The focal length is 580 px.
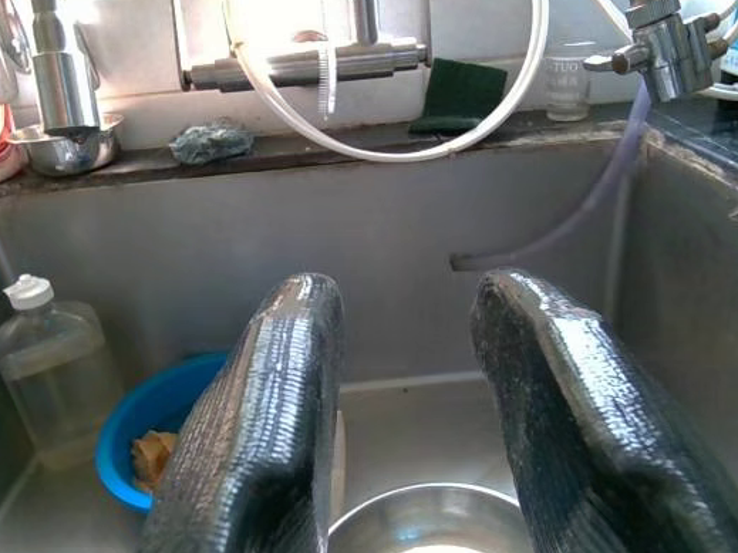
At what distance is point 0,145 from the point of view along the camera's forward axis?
436 mm

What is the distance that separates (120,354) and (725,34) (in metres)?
0.50

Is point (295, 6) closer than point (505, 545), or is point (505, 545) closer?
point (505, 545)

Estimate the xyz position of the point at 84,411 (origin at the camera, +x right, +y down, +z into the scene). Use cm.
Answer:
(-23.7, 11.2, 47.4)

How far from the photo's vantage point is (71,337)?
45.1 cm

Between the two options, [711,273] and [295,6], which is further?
[295,6]

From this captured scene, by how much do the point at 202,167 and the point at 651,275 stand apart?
0.35 metres

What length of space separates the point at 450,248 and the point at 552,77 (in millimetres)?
160

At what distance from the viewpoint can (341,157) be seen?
43.1 centimetres

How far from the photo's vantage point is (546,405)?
0.07m

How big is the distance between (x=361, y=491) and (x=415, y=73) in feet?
1.09

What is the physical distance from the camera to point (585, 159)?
43.9 cm

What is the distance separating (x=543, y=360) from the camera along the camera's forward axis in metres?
0.07

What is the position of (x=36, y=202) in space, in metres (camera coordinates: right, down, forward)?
(-0.262, -0.058, 0.440)

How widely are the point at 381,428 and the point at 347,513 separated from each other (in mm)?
107

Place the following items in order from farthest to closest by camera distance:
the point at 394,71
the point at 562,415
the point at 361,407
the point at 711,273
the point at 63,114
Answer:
the point at 361,407 → the point at 394,71 → the point at 711,273 → the point at 63,114 → the point at 562,415

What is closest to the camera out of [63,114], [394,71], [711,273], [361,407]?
[63,114]

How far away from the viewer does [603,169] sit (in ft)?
1.45

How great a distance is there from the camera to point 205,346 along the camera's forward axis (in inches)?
20.04

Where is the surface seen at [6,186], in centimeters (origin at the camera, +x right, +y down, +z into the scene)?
(-28.5, -7.1, 43.8)

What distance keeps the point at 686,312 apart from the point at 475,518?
0.20 m

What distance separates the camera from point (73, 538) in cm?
41.3

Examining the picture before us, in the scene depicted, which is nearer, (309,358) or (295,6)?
(309,358)
